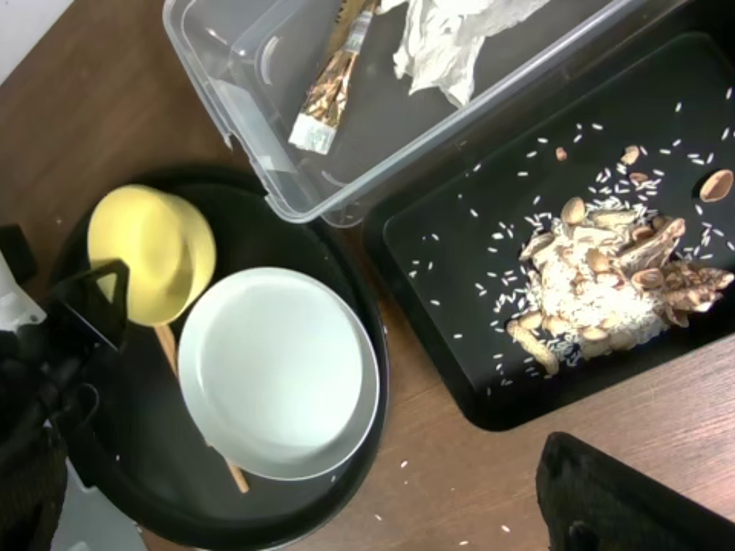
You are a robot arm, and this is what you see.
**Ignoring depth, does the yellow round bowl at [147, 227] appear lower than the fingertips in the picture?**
No.

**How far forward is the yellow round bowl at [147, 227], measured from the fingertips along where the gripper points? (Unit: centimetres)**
35.7 cm from the fingertips.

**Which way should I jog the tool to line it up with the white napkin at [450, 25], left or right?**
It's right for the white napkin at [450, 25].

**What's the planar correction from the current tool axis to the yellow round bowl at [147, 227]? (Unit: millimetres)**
The sideways and vertical offset from the gripper's axis to the yellow round bowl at [147, 227] is 140 mm left and 78 mm down.

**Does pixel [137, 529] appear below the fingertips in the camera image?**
Yes.

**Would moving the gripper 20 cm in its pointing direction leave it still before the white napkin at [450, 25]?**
yes

